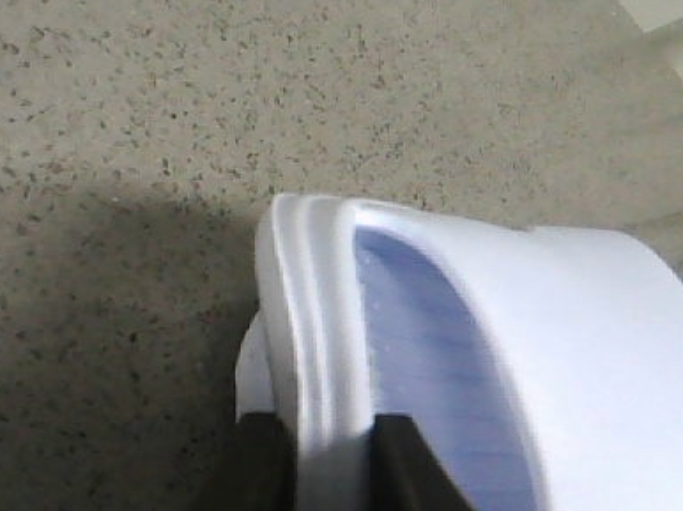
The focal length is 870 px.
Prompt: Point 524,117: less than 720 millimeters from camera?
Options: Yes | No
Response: Yes

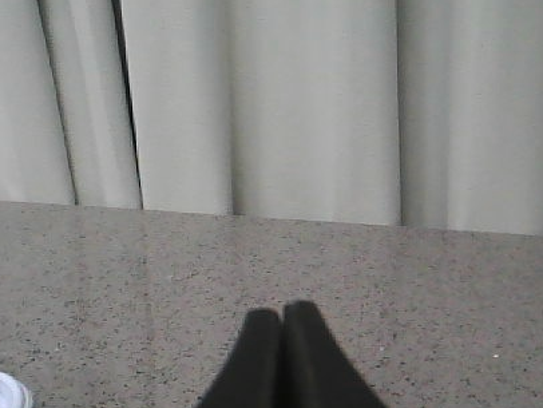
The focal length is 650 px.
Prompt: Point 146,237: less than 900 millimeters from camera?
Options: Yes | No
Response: Yes

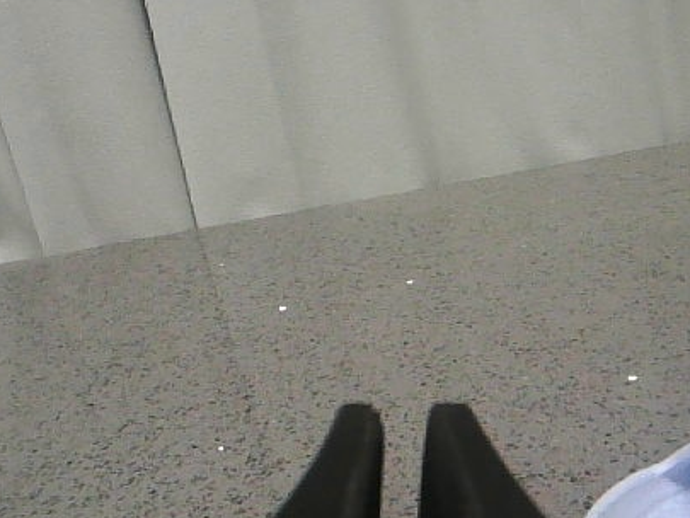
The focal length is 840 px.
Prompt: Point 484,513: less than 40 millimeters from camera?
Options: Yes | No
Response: No

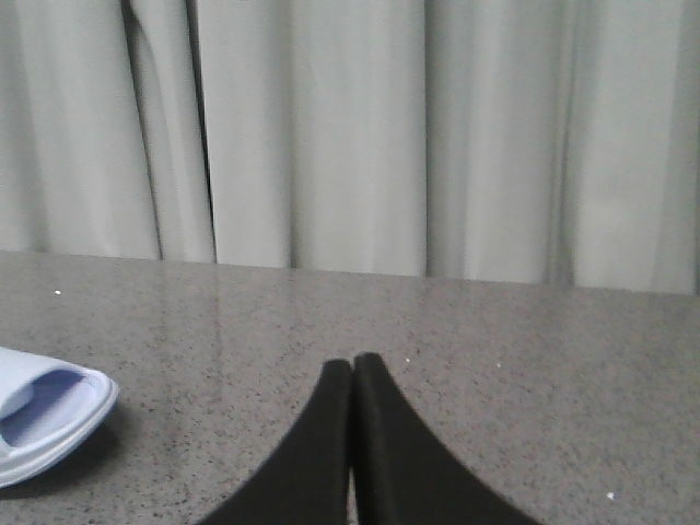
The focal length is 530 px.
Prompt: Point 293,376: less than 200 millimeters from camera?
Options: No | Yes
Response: No

